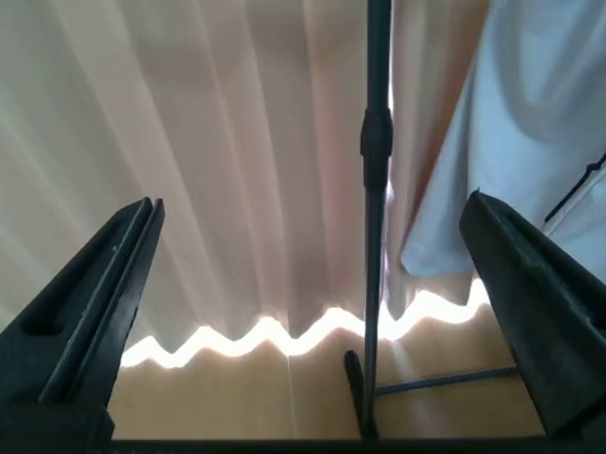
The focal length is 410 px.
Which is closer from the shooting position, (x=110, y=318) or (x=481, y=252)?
(x=110, y=318)

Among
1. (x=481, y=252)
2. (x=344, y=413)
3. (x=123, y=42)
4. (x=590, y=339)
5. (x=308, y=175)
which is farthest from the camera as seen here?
(x=344, y=413)

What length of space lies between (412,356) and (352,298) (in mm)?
224

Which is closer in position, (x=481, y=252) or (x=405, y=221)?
(x=481, y=252)

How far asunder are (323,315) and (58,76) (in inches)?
32.16

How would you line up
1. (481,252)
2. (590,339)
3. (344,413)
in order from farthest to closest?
(344,413), (481,252), (590,339)

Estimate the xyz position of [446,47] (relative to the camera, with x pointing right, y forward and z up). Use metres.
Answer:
(0.222, 0.647, 0.280)

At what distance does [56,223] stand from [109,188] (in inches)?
5.92

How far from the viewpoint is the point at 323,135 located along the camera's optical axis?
2.437 feet

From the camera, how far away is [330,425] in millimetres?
997

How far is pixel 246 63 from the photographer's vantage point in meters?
0.631

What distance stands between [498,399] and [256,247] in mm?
687

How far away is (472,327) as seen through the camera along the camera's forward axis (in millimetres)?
1139

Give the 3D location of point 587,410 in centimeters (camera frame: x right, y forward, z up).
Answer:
(8.1, 12.0, -5.2)

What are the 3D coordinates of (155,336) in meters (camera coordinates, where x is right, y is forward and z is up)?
(-0.393, 1.072, -0.292)

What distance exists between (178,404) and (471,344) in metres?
0.796

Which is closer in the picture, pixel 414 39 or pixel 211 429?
pixel 414 39

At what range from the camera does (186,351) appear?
1131mm

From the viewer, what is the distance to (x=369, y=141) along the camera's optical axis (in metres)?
0.503

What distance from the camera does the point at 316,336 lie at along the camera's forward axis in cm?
115.0

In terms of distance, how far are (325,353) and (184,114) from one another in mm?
752

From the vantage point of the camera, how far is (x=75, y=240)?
2.659ft

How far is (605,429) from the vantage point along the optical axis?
116mm
